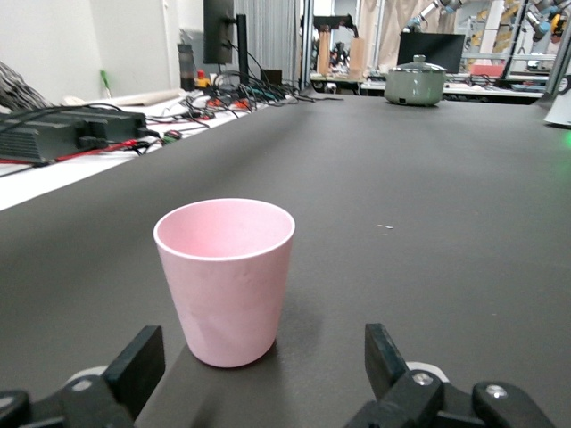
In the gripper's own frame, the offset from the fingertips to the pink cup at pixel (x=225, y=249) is 3.3 centimeters left, 3.5 centimeters up and 7.4 centimeters forward.
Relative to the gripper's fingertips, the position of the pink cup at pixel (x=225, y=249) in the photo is higher.
